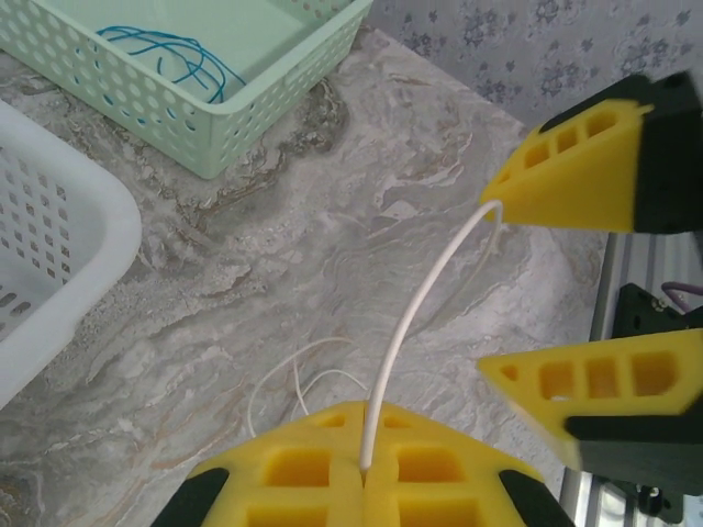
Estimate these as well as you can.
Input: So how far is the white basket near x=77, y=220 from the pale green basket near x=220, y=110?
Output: 10.6cm
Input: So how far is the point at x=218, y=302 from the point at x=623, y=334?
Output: 34.7cm
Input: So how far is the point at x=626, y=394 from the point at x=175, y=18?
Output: 46.3cm
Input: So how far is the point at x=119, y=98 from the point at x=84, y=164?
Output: 13.7cm
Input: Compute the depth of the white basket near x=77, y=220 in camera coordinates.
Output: 20.0cm
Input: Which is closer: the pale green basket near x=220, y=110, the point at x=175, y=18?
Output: The pale green basket near x=220, y=110
